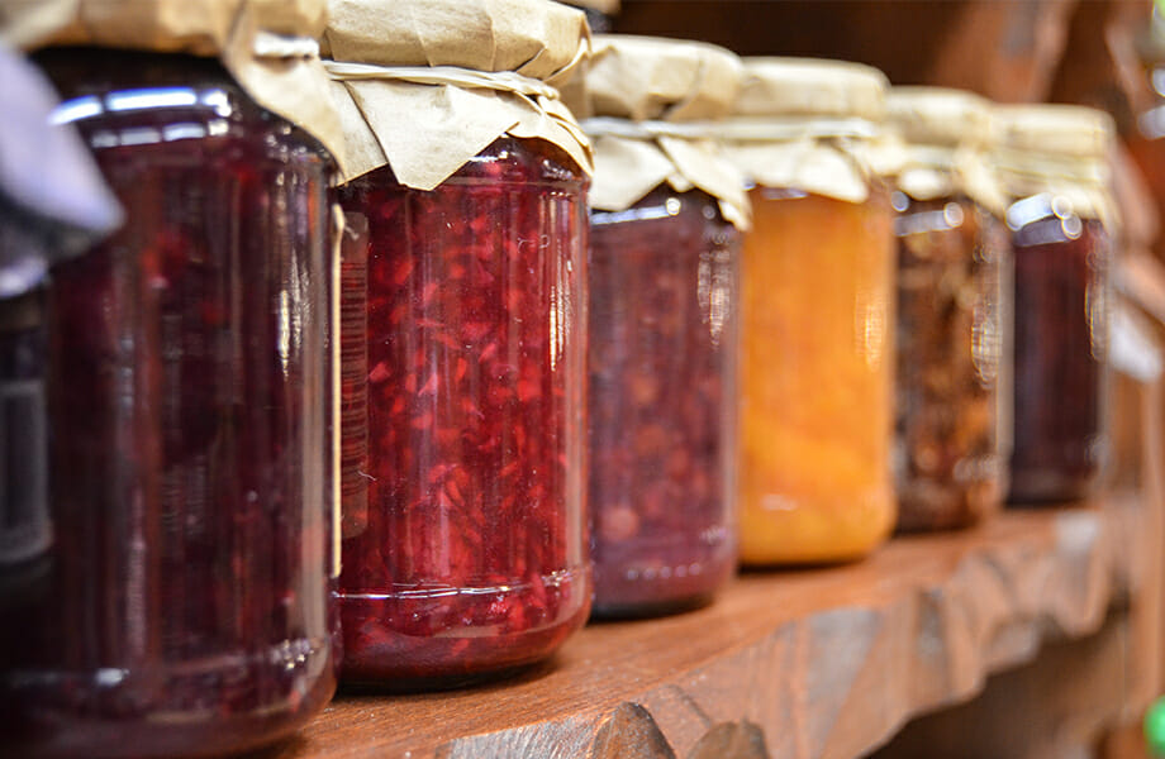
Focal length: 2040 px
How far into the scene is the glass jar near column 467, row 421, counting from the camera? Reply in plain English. From the viewpoint of this photo, the glass jar near column 467, row 421 is 16.7 inches away.
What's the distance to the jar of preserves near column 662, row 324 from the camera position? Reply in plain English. In camera coordinates, the jar of preserves near column 662, row 324 has a depth of 19.6 inches.
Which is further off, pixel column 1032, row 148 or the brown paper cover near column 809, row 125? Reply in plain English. From the camera's viewpoint, the farther of pixel column 1032, row 148 and the brown paper cover near column 809, row 125 is pixel column 1032, row 148.
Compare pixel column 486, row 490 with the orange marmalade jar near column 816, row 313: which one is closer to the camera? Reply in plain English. Weighing pixel column 486, row 490 against the orange marmalade jar near column 816, row 313 for camera distance, the nearer is pixel column 486, row 490.
